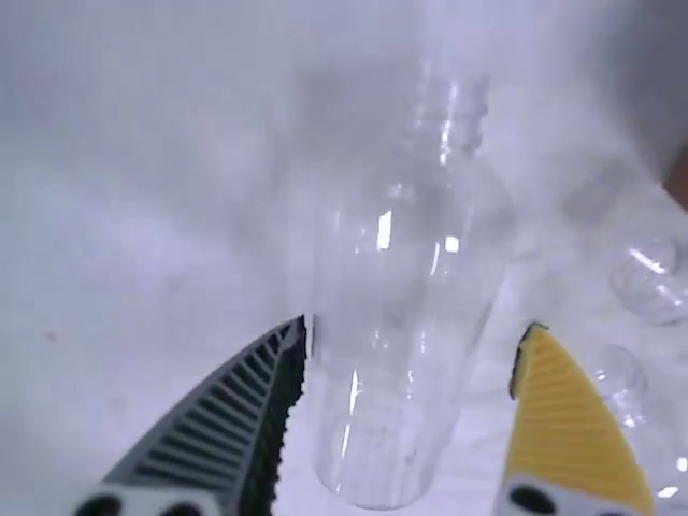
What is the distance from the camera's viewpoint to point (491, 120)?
11.7 cm

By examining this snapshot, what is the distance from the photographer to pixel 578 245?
13.6 cm

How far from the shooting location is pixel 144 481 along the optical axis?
78 mm

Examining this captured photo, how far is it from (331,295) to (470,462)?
101 mm

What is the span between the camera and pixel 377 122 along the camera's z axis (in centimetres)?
11.9

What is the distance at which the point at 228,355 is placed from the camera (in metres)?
0.17

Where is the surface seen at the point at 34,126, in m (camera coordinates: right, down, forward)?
(-0.076, -0.032, 0.124)

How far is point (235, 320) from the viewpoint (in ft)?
0.52

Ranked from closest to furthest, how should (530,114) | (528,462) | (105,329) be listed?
(528,462)
(530,114)
(105,329)

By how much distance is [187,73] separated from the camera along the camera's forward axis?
0.374 feet

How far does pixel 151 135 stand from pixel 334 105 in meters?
0.05

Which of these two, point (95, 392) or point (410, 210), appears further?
point (95, 392)

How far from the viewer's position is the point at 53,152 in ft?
0.42

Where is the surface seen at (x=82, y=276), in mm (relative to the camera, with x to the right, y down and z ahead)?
(-79, 7, 152)

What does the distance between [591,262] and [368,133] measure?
0.244ft

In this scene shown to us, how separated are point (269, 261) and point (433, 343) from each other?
57 mm

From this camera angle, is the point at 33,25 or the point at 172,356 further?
the point at 172,356

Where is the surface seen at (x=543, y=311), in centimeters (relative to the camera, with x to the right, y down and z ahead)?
(6.4, 1.8, 15.0)

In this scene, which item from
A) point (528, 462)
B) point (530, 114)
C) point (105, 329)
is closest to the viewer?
point (528, 462)

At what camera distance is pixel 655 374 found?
154 millimetres

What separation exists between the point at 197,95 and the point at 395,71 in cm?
4.7

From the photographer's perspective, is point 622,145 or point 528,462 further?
point 622,145

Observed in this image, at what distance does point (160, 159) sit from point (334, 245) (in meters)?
0.05
